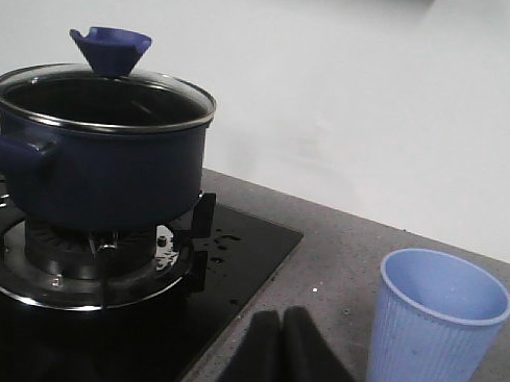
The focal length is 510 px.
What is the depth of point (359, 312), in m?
0.467
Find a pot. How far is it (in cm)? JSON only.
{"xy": [105, 161], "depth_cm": 34.6}
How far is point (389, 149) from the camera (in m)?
0.618
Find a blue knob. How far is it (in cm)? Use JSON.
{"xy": [111, 48], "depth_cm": 36.4}
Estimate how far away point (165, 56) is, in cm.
66.8
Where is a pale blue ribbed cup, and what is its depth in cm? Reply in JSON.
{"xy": [437, 336], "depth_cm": 29.4}
